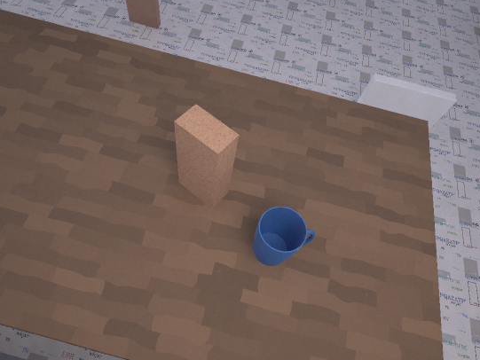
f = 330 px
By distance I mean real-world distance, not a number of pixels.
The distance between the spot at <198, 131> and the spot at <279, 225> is 11.3 in.
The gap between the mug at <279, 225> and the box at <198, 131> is 4.8 in.
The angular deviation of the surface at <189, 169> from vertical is 0°.
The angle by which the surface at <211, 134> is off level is 0°.
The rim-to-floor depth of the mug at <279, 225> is 4.8 in.
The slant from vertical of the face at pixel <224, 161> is 0°.
